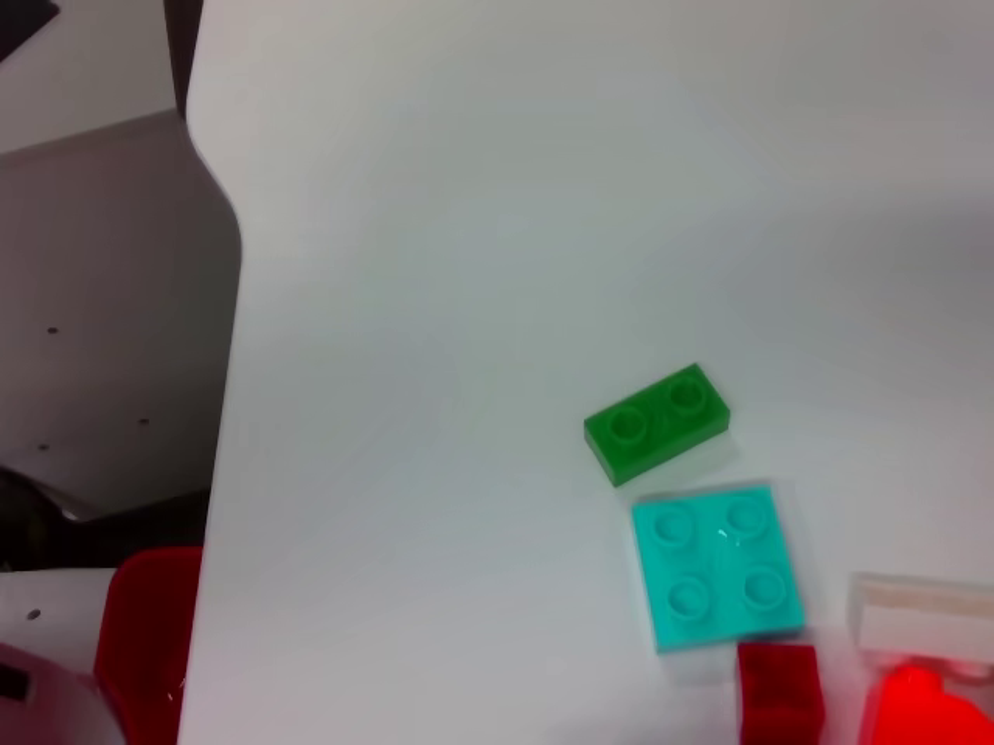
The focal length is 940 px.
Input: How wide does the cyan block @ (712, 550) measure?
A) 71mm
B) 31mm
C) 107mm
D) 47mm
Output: B)
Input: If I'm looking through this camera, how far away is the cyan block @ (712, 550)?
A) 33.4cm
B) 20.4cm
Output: B)
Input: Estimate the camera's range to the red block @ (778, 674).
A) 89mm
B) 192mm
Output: B)
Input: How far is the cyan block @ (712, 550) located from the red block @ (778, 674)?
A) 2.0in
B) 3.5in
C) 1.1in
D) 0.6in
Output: C)
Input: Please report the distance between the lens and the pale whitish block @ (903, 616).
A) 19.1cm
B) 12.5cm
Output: A)
